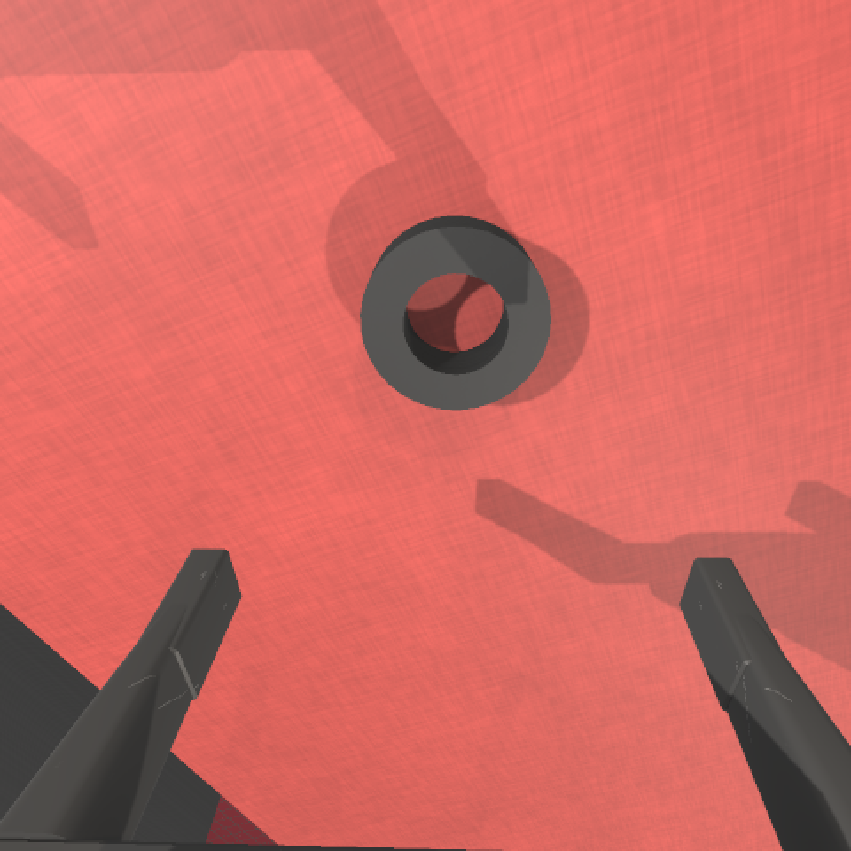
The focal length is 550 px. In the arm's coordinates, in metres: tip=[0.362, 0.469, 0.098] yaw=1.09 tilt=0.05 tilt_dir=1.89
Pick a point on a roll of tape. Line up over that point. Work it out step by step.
Roll of tape: pixel (481, 362)
Going straight down, the gripper lands at: (454, 408)
Error right in the picture ≈ 0.009 m
Error up in the picture ≈ 0.025 m
Picture right, in the arm's axes = (cos(yaw), sin(yaw)) = (cos(1.09), sin(1.09)) = (0.462, 0.887)
Picture up, in the arm's axes = (-sin(yaw), cos(yaw)) = (-0.887, 0.462)
Move = error right × picture right + error up × picture up = 0.009 × (0.462, 0.887) + 0.025 × (-0.887, 0.462) = (-0.018, 0.020) m
Target = tip + move = (0.362, 0.469) + (-0.018, 0.020) = (0.344, 0.489) m
Length of the move = √((-0.018)² + 0.020²) = 0.027 m
Lined up before moving (within 0.02 m)? 0.027 ≥ 0.02, so no
